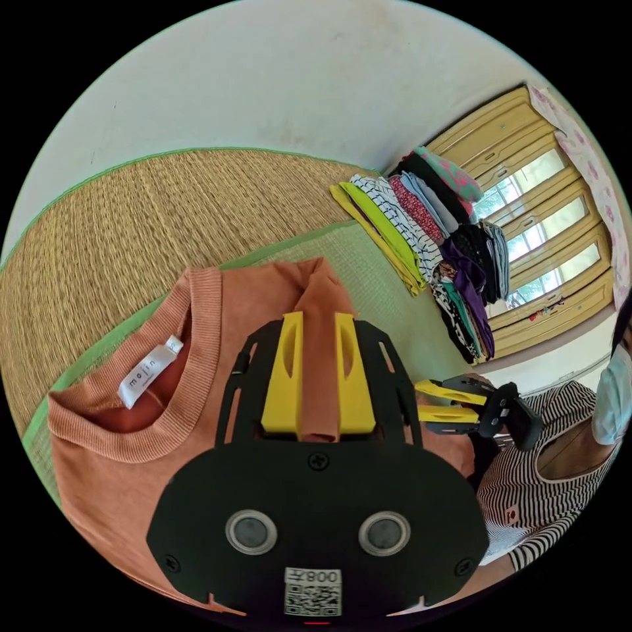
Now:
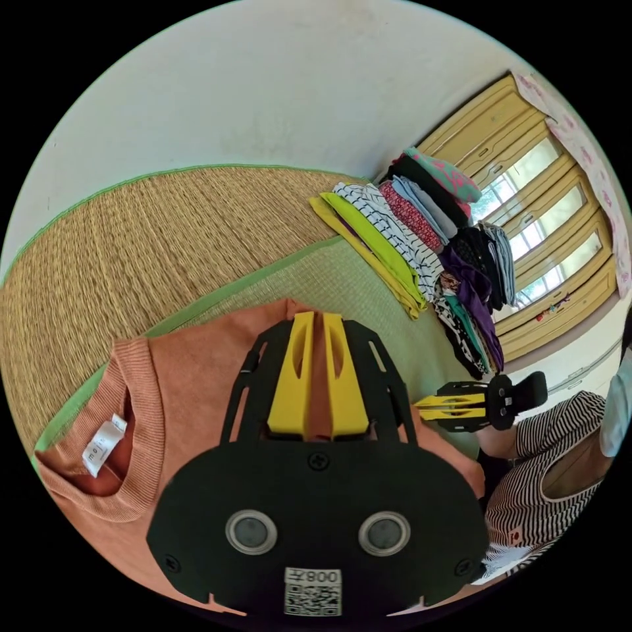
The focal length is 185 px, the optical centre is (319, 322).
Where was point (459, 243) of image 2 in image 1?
[459, 237]
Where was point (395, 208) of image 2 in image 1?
[403, 200]
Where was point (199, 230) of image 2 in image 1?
[245, 200]
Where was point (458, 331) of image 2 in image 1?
[453, 315]
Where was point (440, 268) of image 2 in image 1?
[440, 258]
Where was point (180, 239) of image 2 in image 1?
[230, 205]
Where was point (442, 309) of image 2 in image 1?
[439, 294]
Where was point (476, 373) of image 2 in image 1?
[468, 356]
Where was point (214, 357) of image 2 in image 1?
[268, 293]
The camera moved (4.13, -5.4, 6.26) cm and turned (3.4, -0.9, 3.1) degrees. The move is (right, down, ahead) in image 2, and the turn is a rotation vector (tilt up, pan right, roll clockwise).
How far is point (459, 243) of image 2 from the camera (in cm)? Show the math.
In image 1: (459, 237)
Lens distortion: too large to triangulate
Estimated depth ≈ 71.1 cm
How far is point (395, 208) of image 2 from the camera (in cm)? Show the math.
In image 1: (403, 200)
Lens distortion: too large to triangulate
Estimated depth ≈ 69.6 cm
